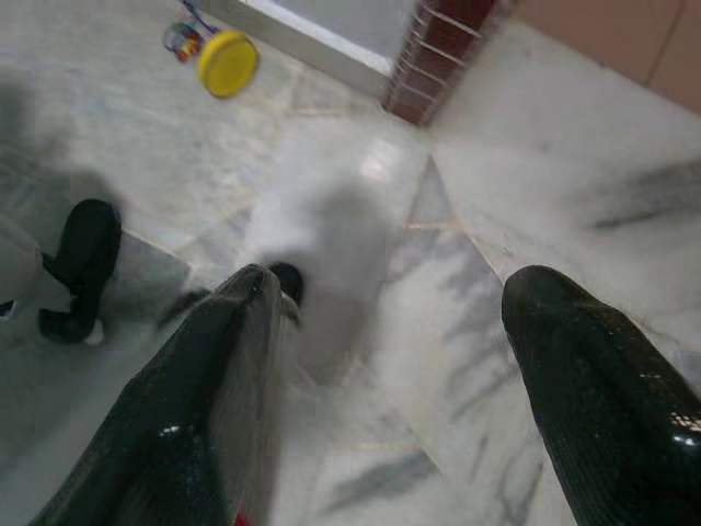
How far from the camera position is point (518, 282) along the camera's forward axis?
0.322ft

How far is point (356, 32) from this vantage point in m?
0.532

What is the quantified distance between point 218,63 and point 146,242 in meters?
0.267

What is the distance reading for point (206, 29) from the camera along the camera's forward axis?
24.77 inches

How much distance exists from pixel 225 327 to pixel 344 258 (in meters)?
0.578

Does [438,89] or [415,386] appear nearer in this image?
[438,89]

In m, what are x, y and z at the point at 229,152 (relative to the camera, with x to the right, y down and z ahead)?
(-0.175, -0.151, 0.640)

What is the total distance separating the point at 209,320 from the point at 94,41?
729mm

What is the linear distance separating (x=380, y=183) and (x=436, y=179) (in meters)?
0.083

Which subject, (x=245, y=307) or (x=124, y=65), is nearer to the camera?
(x=245, y=307)

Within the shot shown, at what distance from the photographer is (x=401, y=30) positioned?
0.484 meters

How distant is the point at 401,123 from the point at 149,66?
37.1 centimetres

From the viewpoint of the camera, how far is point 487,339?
0.660 meters

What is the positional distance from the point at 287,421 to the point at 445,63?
0.508 meters

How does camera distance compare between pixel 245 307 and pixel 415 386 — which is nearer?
pixel 245 307

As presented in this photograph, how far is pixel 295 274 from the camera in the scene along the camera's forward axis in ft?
2.079

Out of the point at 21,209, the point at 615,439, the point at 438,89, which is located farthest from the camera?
the point at 21,209

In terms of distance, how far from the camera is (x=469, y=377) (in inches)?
25.91

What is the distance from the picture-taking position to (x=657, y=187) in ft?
2.173

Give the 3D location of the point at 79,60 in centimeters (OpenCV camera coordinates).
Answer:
(-38.7, -28.0, 63.1)

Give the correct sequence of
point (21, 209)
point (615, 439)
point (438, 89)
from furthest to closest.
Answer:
point (21, 209) → point (438, 89) → point (615, 439)

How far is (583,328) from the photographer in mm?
71

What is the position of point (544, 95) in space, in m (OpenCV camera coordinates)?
(0.285, -0.238, 0.651)
